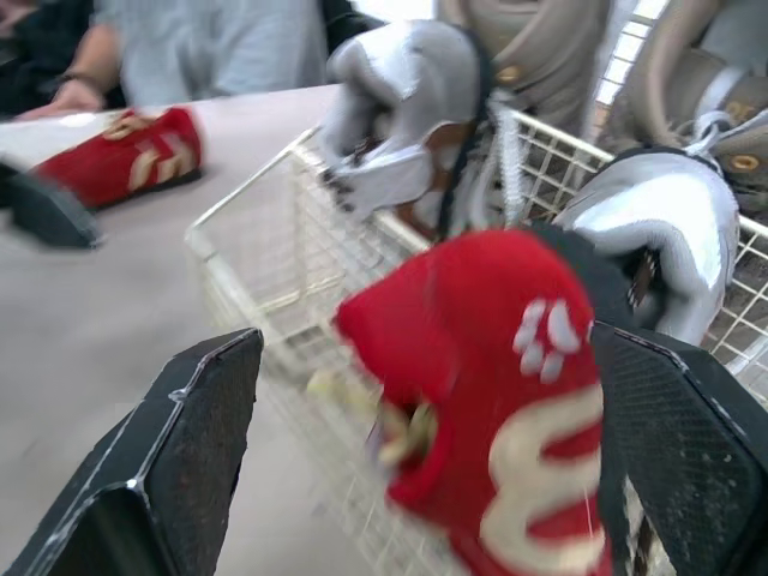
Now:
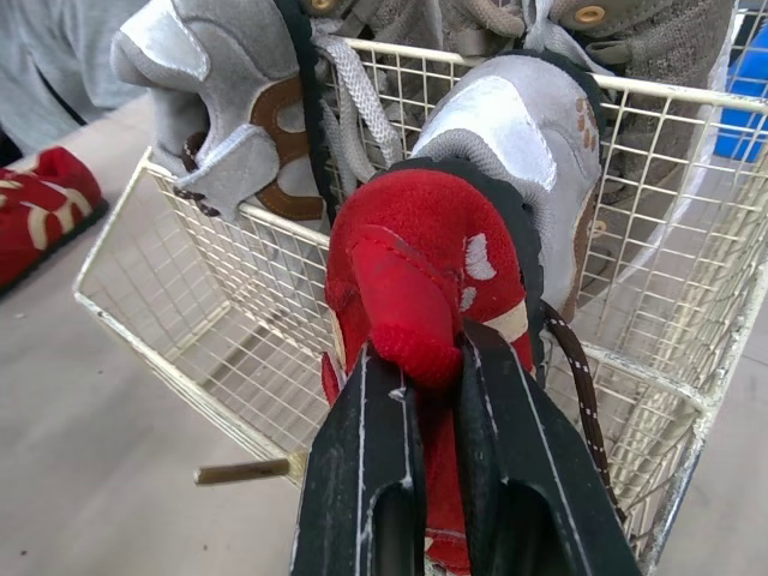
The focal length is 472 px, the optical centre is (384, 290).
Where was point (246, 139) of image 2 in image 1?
[412, 158]
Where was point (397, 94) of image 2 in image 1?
[538, 169]
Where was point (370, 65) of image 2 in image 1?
[523, 138]
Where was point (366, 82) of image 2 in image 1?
[516, 150]
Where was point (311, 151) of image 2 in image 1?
[447, 190]
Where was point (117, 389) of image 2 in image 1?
[166, 334]
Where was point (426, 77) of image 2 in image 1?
[572, 164]
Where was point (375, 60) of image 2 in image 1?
[531, 136]
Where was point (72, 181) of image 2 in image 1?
[188, 141]
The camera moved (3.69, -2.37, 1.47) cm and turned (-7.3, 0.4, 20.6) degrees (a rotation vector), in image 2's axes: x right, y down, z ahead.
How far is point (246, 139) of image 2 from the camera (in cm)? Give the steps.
In image 1: (412, 158)
Lens distortion: small
Corrected for the turn = (412, 158) rotated by (7.3, -0.4, -20.6) degrees = (348, 91)
Disparity in x = 348 - 246 = 102 px
Pixels from centre = 348 - 384 = -36 px
Depth = (focal length * move right - pixels from centre * move ahead) / disparity = (472 * 3.69 - (-36) * 1.47) / 102 = (1741.68 - (-52.92)) / 102 = 1794.6 / 102 = 17.6 cm
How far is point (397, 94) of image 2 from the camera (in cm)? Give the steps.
In image 1: (538, 169)
Lens distortion: small
Corrected for the turn = (538, 169) rotated by (7.3, -0.4, -20.6) degrees = (476, 55)
Disparity in x = 476 - 397 = 79 px
Pixels from centre = 476 - 384 = 92 px
Depth = (focal length * move right - pixels from centre * move ahead) / disparity = (472 * 3.69 - 92 * 1.47) / 79 = (1741.68 - 135.24) / 79 = 1606.44 / 79 = 20.3 cm
